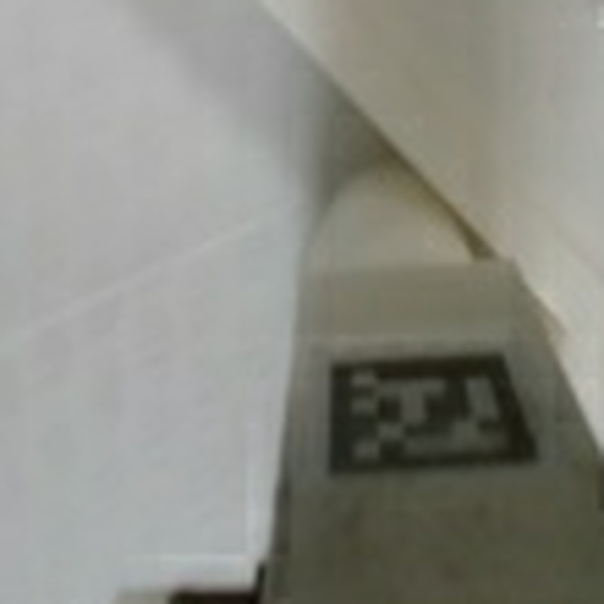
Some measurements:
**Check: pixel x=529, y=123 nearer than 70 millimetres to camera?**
No.

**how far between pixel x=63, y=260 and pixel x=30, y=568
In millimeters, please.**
33

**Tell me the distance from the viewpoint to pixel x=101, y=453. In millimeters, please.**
162

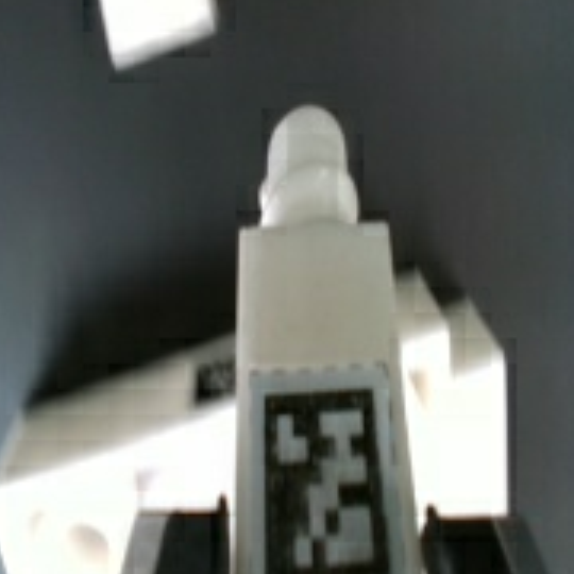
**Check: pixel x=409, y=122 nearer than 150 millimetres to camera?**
No.

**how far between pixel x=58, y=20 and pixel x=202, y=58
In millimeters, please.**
49

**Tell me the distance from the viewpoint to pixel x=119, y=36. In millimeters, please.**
150

